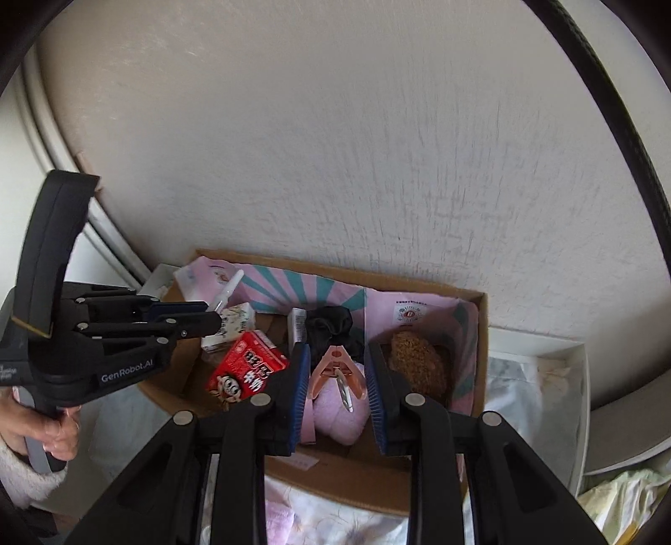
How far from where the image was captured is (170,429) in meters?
0.061

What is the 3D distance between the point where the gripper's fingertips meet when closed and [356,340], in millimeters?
115

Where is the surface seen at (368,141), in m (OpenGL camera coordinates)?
(0.022, 0.086, -0.141)

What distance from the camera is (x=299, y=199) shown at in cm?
18.9

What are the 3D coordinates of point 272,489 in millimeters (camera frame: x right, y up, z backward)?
(-59, -203, -185)

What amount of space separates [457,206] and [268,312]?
0.226 metres

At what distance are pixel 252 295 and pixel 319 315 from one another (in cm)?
9.2

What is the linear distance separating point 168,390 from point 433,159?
1.067 feet

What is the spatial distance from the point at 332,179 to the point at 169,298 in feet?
0.739

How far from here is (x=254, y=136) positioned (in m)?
0.158

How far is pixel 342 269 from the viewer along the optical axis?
0.717ft

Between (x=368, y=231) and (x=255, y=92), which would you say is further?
(x=368, y=231)

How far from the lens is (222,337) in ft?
0.833

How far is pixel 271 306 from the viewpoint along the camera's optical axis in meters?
0.282

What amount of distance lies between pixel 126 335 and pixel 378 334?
0.207m

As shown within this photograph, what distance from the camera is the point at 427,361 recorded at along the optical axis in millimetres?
204

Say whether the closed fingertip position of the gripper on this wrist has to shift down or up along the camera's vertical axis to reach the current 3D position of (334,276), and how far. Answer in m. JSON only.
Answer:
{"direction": "up", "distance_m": 0.040}

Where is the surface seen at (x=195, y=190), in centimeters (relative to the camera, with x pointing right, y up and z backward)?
(-13.3, 8.7, -21.2)

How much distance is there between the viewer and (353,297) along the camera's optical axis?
0.223 meters

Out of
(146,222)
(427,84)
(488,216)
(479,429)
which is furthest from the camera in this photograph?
(146,222)

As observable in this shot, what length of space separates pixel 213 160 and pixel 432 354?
0.822 ft

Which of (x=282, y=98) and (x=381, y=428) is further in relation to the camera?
(x=282, y=98)

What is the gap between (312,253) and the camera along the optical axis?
0.226 m

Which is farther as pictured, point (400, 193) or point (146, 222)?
point (146, 222)

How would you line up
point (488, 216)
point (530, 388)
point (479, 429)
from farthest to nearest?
point (530, 388), point (488, 216), point (479, 429)

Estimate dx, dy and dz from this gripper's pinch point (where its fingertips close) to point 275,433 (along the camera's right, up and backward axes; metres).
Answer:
(-0.020, -0.012, 0.058)

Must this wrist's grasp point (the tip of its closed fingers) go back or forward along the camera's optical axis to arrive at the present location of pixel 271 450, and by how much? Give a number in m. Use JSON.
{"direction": "back", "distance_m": 0.060}
